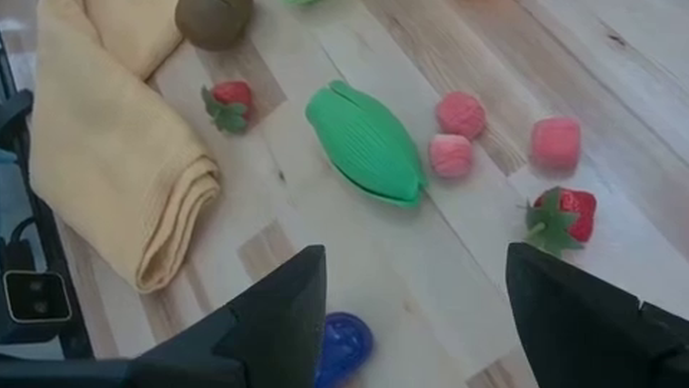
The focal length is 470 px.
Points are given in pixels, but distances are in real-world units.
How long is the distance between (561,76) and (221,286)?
26.3 cm

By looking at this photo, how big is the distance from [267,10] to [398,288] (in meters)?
0.246

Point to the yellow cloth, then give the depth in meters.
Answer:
(114, 107), 0.391 meters

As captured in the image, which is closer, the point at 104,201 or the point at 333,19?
the point at 333,19

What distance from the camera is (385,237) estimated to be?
295 mm

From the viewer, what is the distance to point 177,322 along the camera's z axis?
0.341 m

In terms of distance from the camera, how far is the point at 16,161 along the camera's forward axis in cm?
46.3

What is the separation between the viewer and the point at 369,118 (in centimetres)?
27.5

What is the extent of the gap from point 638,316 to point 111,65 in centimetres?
43.1

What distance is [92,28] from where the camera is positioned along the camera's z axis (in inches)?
17.20

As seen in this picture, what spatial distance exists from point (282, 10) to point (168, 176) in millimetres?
157

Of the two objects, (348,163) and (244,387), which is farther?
(348,163)

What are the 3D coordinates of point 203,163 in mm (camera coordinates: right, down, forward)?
(-100, -22, 340)

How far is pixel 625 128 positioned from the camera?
25.3cm

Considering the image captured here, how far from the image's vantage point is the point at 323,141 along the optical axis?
0.288 metres

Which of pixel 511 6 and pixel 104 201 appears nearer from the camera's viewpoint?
pixel 511 6

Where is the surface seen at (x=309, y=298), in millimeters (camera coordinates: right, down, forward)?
(-6, 19, 87)

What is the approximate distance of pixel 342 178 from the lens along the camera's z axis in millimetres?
316
